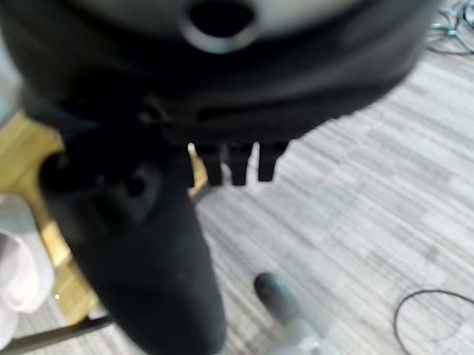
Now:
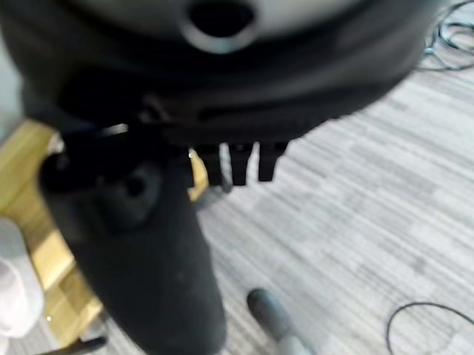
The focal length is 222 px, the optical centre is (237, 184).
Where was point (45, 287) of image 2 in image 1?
[55, 263]
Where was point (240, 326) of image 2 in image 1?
[246, 309]
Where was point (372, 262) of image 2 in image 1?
[383, 250]
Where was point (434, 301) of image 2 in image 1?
[444, 289]
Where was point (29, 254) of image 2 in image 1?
[39, 231]
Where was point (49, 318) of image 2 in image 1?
[57, 296]
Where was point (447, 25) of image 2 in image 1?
[472, 7]
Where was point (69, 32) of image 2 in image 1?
on the gripper
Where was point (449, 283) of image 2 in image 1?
[460, 273]
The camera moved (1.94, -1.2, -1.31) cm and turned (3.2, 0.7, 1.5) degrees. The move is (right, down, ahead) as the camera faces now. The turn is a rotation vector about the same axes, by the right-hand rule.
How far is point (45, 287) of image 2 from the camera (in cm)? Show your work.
In image 1: (55, 263)
Lens distortion: small
With the camera's turn undone = (55, 263) rotated by (-3.2, -0.7, -1.5) degrees = (49, 283)
Parallax in x = 49 - 45 = 4 px, too small to triangulate
Depth by eye ≈ 34.8 cm
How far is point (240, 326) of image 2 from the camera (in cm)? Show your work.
In image 1: (246, 309)
Lens distortion: small
With the camera's turn undone = (246, 309) rotated by (-3.2, -0.7, -1.5) degrees = (247, 326)
Parallax in x = 247 - 240 = 7 px, too small to triangulate
Depth by eye ≈ 53.5 cm
